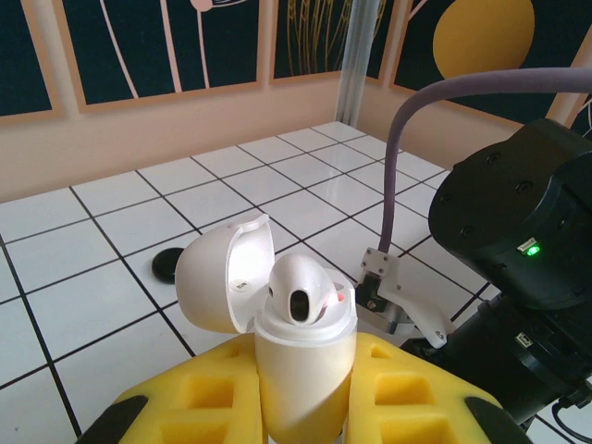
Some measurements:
> So if the white earbud seen at (301, 287) were to go to where the lid seen at (225, 267) is, what's that move in the camera's left/right, up/down and forward/back? Use inches. Positive means right and down and forward.
(-0.6, -0.1, 0.1)
> Looking at the gripper camera image, is the white earbud seen at (301, 287) narrower than 1 inch?
Yep.
